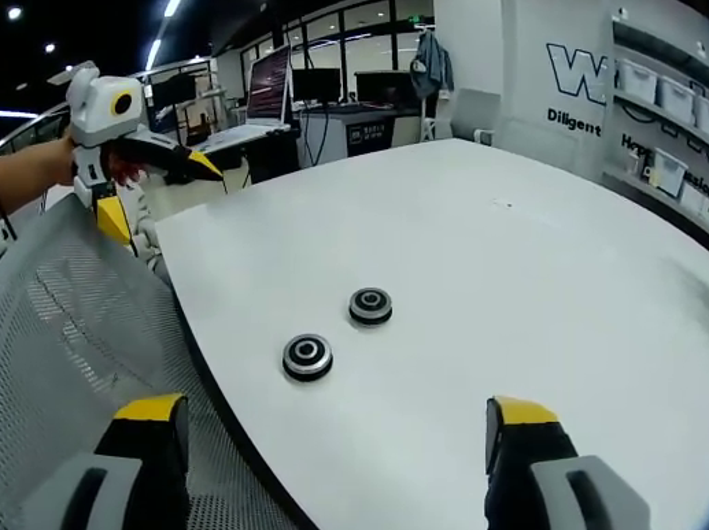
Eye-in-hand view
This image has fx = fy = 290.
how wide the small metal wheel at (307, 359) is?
around 1.7 inches
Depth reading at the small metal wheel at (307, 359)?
around 9.2 inches
